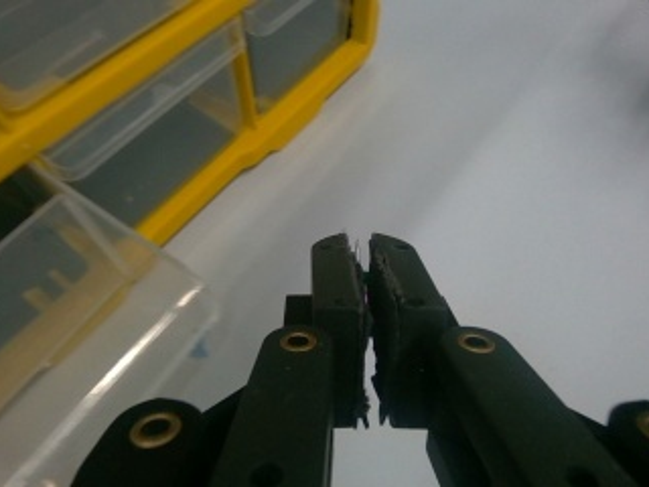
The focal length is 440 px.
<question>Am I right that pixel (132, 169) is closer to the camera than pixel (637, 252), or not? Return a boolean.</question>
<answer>True</answer>
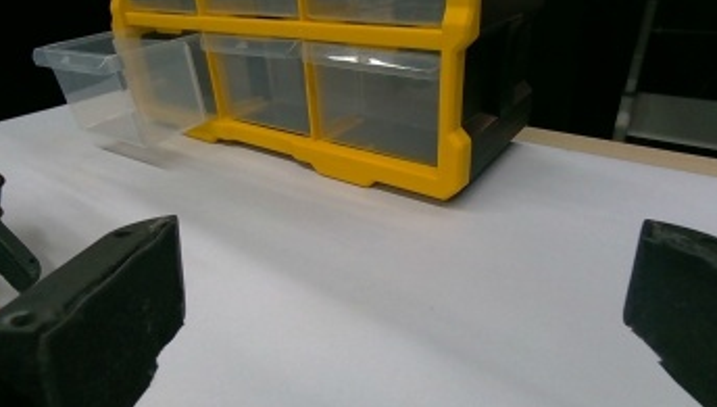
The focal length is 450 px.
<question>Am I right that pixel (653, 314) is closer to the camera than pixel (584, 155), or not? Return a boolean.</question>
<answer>True</answer>
